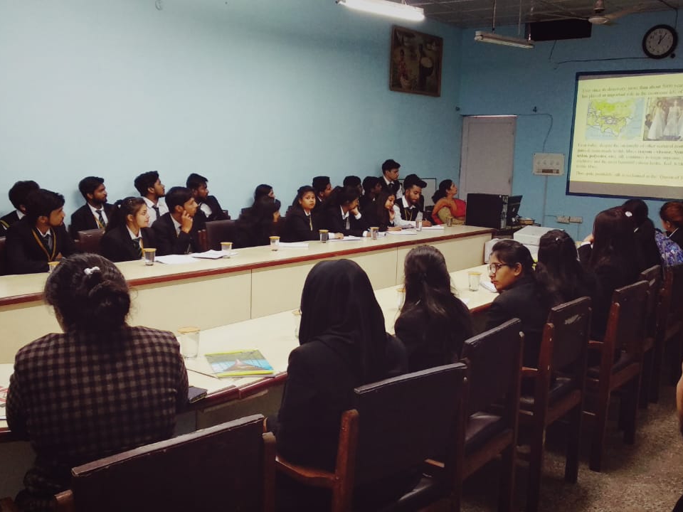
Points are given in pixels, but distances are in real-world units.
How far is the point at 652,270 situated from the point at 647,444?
103 cm

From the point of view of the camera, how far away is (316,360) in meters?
1.83

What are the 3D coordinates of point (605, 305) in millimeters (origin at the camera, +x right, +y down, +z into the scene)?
(1491, 279, 3562)

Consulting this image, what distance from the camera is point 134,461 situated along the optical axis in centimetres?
126

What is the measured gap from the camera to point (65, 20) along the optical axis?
18.0 feet

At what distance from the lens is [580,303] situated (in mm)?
2665

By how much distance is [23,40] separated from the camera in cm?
524

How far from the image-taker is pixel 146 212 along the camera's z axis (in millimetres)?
4700

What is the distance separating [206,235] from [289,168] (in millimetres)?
2609

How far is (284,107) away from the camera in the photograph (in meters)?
7.42

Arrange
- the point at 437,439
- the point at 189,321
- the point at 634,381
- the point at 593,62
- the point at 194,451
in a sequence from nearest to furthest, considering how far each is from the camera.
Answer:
the point at 194,451 < the point at 437,439 < the point at 634,381 < the point at 189,321 < the point at 593,62

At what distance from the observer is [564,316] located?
2.55 meters

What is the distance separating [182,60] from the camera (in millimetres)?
6346

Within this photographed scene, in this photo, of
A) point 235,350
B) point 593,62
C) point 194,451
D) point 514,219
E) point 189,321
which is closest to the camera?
point 194,451

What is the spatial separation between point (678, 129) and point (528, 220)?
2417mm

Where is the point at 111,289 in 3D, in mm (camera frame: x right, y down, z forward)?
(-627, 90, 1736)

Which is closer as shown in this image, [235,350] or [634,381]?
[235,350]

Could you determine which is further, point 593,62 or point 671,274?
point 593,62

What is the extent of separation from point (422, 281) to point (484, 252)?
4621mm

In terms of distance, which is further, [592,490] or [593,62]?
[593,62]

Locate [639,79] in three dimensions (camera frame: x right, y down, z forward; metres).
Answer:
(3.97, -2.35, 8.39)

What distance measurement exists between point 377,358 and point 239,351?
0.71 meters

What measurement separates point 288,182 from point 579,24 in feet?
14.9
